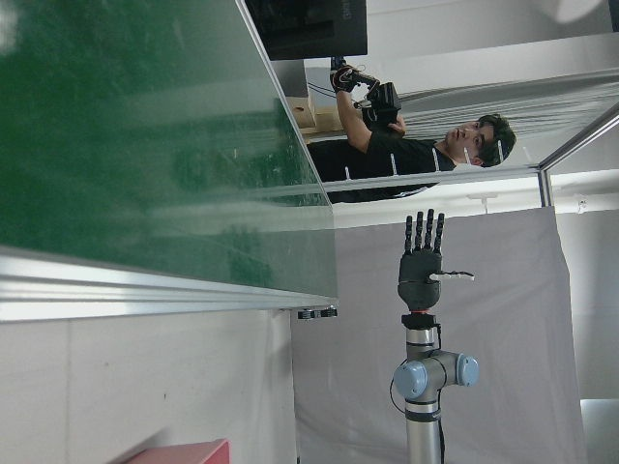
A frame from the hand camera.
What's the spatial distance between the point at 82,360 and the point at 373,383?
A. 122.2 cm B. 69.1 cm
A

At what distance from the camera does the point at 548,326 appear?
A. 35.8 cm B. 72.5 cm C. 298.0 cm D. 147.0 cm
D

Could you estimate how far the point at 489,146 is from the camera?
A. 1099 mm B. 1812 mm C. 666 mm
B

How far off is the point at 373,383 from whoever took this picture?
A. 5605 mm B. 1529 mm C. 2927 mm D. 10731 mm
B

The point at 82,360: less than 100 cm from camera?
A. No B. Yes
B

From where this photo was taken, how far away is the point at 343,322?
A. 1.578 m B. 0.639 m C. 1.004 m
A

